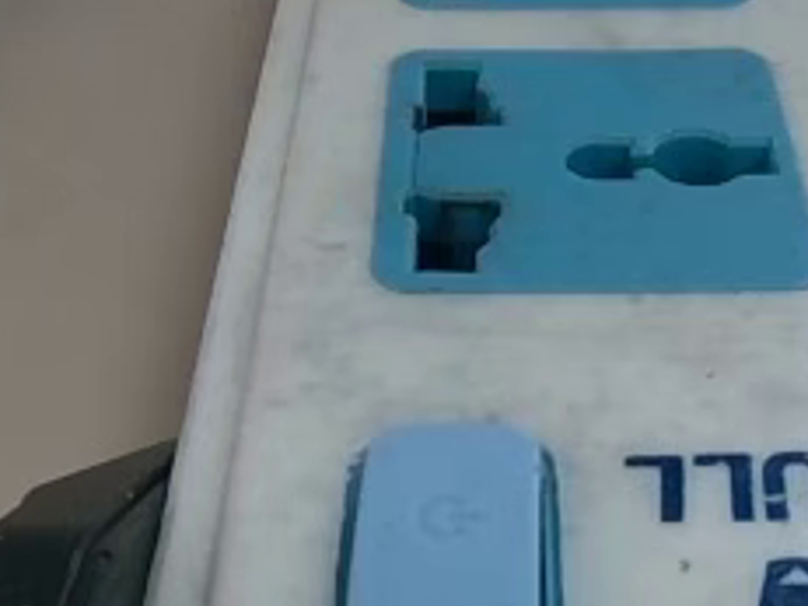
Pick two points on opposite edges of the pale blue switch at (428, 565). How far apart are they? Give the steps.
Actual span ≈ 1.2 cm
Endpoints: (341, 565), (554, 565)
Span in the image = 554 - 341 = 213 px
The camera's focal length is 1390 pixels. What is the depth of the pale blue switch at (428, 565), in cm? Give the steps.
Depth = focal length × actual span / span in the image = 1390 × 1.2 / 213 = 7.8 cm
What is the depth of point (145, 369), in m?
0.135
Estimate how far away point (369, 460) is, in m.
0.082
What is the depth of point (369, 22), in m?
0.130
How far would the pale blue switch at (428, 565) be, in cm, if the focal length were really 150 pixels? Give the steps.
Depth = focal length × actual span / span in the image = 150 × 1.2 / 213 = 0.8 cm
